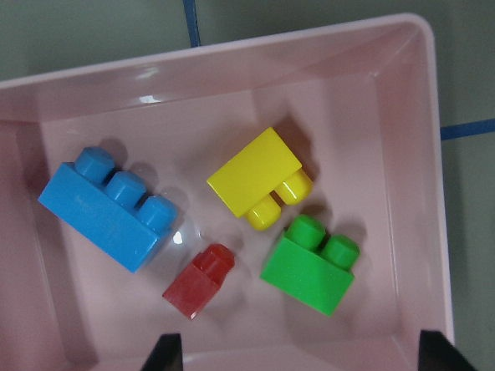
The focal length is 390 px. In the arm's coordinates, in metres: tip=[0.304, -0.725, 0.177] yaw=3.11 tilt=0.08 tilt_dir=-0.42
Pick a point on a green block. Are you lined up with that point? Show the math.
Green block: at (311, 271)
Going straight down, the gripper lands at: (298, 263)
Error right in the image: about 0.009 m
Error up in the image: about -0.007 m
Image right, in the arm's axes = (cos(yaw), sin(yaw)) = (cos(3.11), sin(3.11)) = (-1.000, 0.032)
Image up, in the arm's axes = (-sin(yaw), cos(yaw)) = (-0.032, -1.000)
Move = error right * image right + error up * image up = 0.009 * (-1.000, 0.032) + (-0.007) * (-0.032, -1.000) = (-0.009, 0.007) m
New position = tip + move = (0.304, -0.725) + (-0.009, 0.007) = (0.295, -0.718) m
Length of the move = sqrt((-0.009)^2 + 0.007^2) = 0.011 m
Lined up (within 0.02 m)? 0.011 < 0.02, so yes
